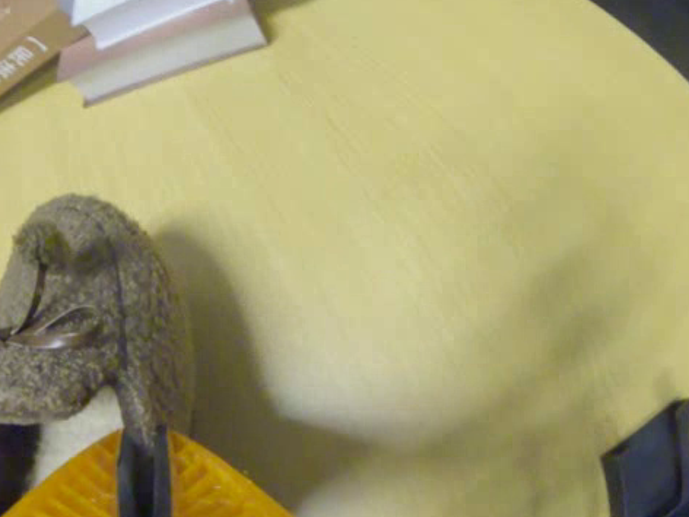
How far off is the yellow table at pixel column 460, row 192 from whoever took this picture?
Approx. 0.265 meters.
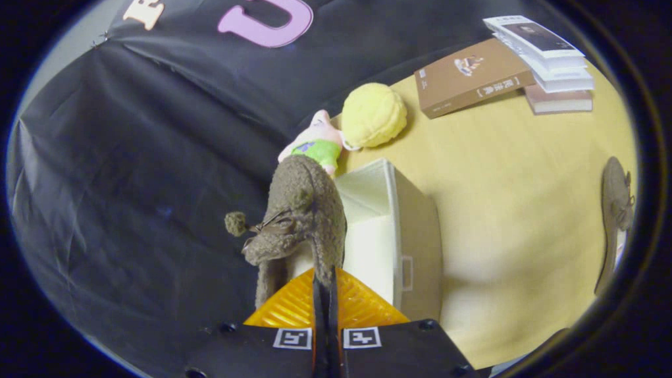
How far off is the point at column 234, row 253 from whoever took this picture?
Approx. 0.633 meters.
